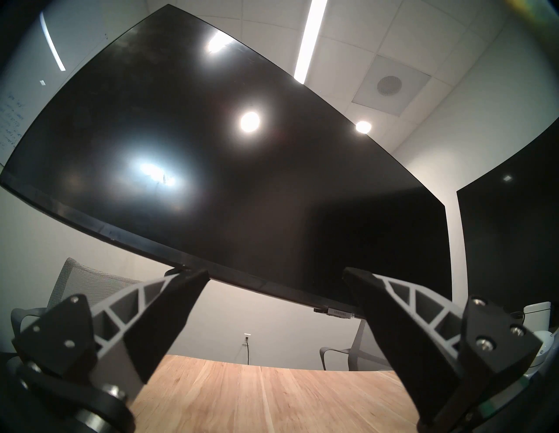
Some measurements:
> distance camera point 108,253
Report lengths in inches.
Approximately 72.0 inches.
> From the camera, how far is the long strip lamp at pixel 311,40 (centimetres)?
Approximately 159.1 centimetres.
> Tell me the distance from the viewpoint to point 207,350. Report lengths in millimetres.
Approximately 2085 millimetres.
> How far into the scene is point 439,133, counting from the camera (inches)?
Approximately 75.9 inches.
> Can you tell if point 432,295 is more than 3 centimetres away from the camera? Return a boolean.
True
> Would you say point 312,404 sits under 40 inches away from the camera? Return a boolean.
True
